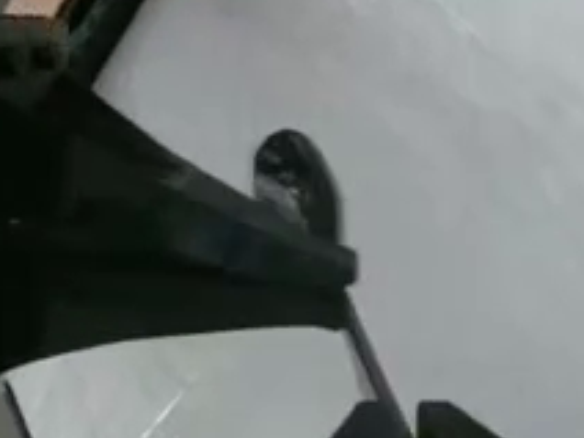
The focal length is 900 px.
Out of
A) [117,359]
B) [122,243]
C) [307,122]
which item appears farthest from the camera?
[117,359]

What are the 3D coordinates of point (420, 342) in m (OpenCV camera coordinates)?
(0.066, 0.064, 0.455)

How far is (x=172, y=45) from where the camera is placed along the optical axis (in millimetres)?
647

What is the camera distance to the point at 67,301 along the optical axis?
0.159 metres

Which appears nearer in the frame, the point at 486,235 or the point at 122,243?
the point at 122,243

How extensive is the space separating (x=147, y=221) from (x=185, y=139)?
0.464 meters

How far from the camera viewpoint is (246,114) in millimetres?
579

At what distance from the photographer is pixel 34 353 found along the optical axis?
0.160 metres

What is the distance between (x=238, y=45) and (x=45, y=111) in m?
0.461

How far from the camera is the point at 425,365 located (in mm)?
451

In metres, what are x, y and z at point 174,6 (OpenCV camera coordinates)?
(-0.084, -0.151, 0.653)

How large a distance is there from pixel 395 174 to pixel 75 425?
30.9cm

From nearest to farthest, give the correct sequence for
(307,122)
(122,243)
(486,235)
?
(122,243) → (486,235) → (307,122)

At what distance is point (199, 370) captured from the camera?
560 millimetres

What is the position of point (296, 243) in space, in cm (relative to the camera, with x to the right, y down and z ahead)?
(0.1, 0.5, 16.3)

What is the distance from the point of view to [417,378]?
45.2 centimetres

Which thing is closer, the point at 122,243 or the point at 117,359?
the point at 122,243

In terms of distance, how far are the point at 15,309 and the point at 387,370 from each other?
13.00 inches

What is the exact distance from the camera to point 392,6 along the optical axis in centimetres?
51.5

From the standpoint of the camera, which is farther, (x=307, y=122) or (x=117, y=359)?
(x=117, y=359)

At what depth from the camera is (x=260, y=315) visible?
16.4 cm

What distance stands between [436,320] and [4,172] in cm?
33.2

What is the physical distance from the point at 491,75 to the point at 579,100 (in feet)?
0.173
